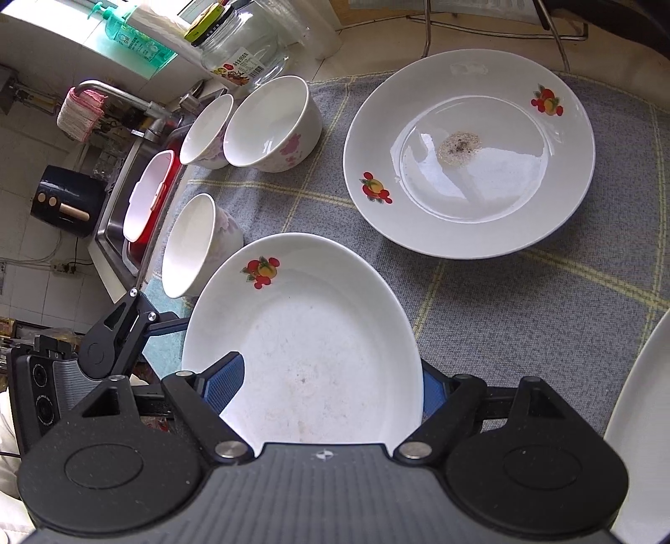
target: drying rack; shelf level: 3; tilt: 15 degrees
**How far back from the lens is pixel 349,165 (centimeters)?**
22.2

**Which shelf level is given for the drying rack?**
The shelf level given is 3.

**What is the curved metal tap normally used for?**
Running water for washing

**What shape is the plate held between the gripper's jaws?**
Round

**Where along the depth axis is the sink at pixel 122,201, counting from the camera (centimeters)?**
86.1

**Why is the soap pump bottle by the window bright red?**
The pump bottle by the window is actually teal green, not red.

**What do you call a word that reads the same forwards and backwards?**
A palindrome

